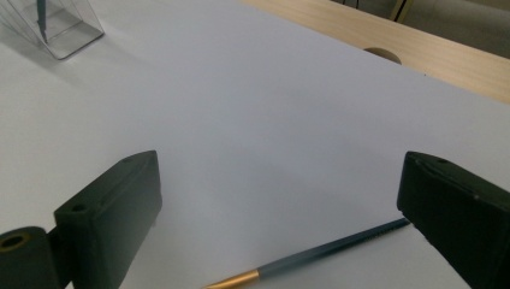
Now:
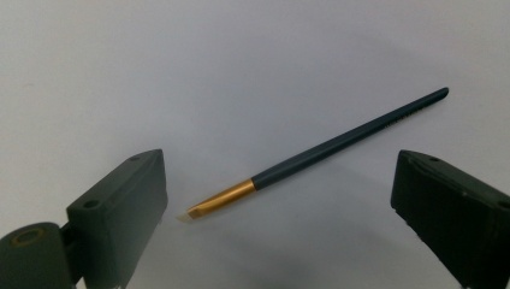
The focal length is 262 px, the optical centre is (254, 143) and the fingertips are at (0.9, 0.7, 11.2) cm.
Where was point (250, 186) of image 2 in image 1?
[255, 275]
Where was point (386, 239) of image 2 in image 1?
out of view
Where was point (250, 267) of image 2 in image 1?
out of view
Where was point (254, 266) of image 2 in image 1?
out of view
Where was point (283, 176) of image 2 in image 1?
[284, 270]
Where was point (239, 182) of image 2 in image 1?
[246, 271]
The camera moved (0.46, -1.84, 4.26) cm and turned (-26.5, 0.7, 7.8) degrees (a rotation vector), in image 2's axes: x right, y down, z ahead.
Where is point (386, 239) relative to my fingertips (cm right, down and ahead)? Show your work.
In image 1: out of view, so can't triangulate
Depth by eye ≈ 12.9 cm
Right of the camera = (x − centre x) × depth / focal length = (386 − 254) × 12.9 / 262 = 6.5 cm
Down from the camera = (y − centre y) × depth / focal length = (239 − 143) × 12.9 / 262 = 4.7 cm
From the fingertips = (right, down, depth) − fingertips = (6.5, 4.7, 12.9) − (0.9, 0.7, 11.2) = (5.6, 4.0, 1.7) cm
Between the fingers? no
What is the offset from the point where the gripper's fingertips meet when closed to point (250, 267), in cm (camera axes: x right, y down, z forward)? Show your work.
In image 1: out of view, so can't triangulate
Depth by eye ≈ 13.1 cm
Right of the camera = (x − centre x) × depth / focal length = (250 − 254) × 13.1 / 262 = -0.2 cm
Down from the camera = (y − centre y) × depth / focal length = (267 − 143) × 13.1 / 262 = 6.2 cm
From the fingertips = (right, down, depth) − fingertips = (-0.2, 6.2, 13.1) − (0.9, 0.7, 11.2) = (-1.1, 5.5, 1.9) cm
Between the fingers? no
